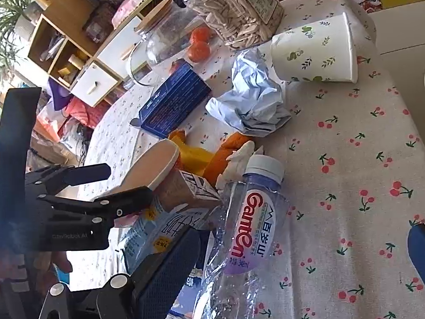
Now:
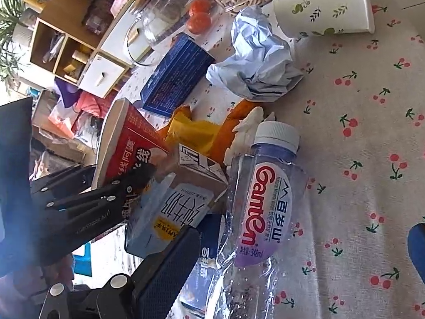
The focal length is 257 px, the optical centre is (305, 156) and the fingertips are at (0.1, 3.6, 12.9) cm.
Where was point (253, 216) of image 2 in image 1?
[242, 233]
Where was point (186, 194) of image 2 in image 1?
[181, 211]
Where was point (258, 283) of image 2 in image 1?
[242, 291]
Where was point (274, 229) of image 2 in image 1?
[259, 245]
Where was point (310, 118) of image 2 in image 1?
[294, 155]
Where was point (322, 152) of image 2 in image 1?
[303, 185]
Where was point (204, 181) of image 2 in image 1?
[199, 201]
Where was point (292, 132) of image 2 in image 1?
[279, 166]
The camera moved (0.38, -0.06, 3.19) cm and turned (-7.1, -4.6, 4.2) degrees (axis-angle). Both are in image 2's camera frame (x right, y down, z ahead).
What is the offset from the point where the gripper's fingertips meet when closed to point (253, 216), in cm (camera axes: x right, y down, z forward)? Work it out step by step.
Same point in image 1: (242, 233)
Lens distortion: small
Without the rotation = (242, 233) rotated by (7.1, 4.6, -4.2) degrees = (269, 202)
Parallax in x = 269 - 253 = 16 px
Pixels from centre = 269 - 305 = -36 px
Depth = (focal length * move right - pixels from centre * move ahead) / parallax = (257 * 0.38 - (-36) * 3.19) / 16 = (97.66 - (-114.84)) / 16 = 212.5 / 16 = 13.3 cm
Right of the camera = (x - centre x) * depth / focal length = (253 - 305) * 13.3 / 257 = -2.7 cm
Down from the camera = (y - centre y) * depth / focal length = (216 - 156) * 13.3 / 257 = 3.1 cm
From the fingertips = (right, down, depth) - fingertips = (-2.7, 3.1, 13.3) - (0.1, 3.6, 12.9) = (-2.8, -0.5, 0.4) cm
Would the fingertips close on that exact spot? maybe
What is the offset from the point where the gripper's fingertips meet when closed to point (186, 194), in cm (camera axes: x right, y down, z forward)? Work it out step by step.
Same point in image 1: (181, 211)
Lens distortion: too large to triangulate
Estimated depth ~ 17.9 cm
Right of the camera ~ -9.0 cm
Down from the camera ~ 2.9 cm
From the fingertips = (right, down, depth) - fingertips = (-9.0, 2.9, 17.9) - (0.1, 3.6, 12.9) = (-9.1, -0.7, 5.0) cm
Would the fingertips close on that exact spot? no
